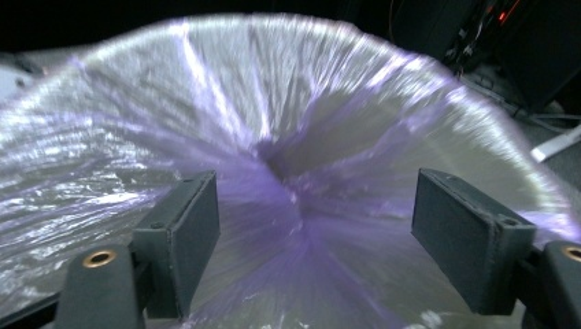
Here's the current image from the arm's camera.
Checking: how far is the spot at pixel <533, 96> from my camera right now? I need it in feet. Looks like 4.8 feet.
The spot at pixel <454, 51> closer than the spot at pixel <113, 21>? Answer yes or no. No
Please report the distance between the lens and the spot at pixel <503, 85>. I need it in feet. Its depth is about 5.8 feet.
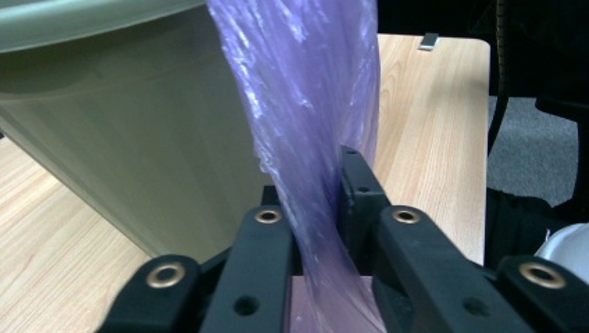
Checking: how far is the spot at pixel <88, 217> from my camera right now? I need it in feet. Looks like 1.0 feet.
The spot at pixel <438, 271> closer than the spot at pixel <131, 135>? Answer yes or no. Yes
Please report the distance between the lens and the spot at pixel <134, 146>. I need it in feet. Its depth is about 0.4 feet.
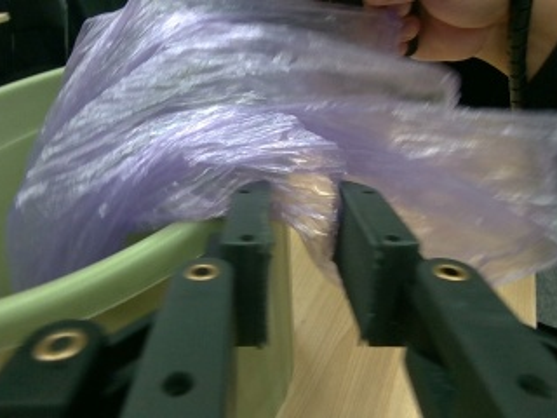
Checking: how far is the spot at pixel <528, 298> from my camera right now? I need it in feet. Looks like 1.0 feet.
The spot at pixel <213, 190> closer than the spot at pixel <531, 385>? Answer yes or no. No
Please report the distance between the lens and the spot at pixel <536, 345>. I need it in feet. Its depth is about 0.2 feet.
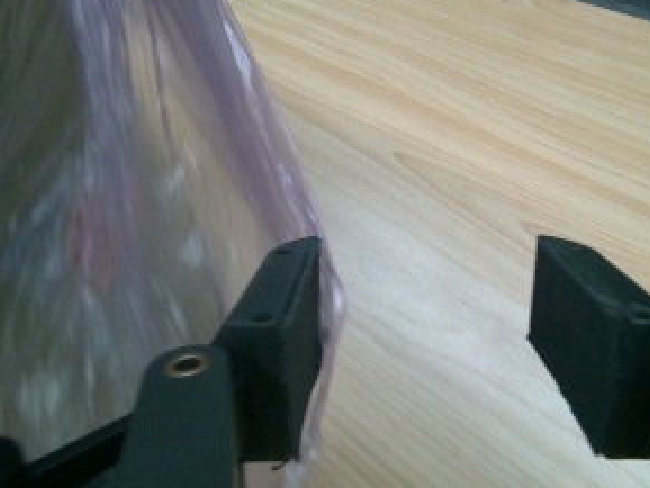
Checking: how far is the spot at pixel <439, 131> from my camera right now? I need it in feet. Looks like 0.8 feet.
The spot at pixel <484, 5> closer than the spot at pixel <498, 423>? Answer yes or no. No
Please report the distance between the lens and the spot at pixel <619, 190>. I need it in feet. Its depth is about 0.7 feet.
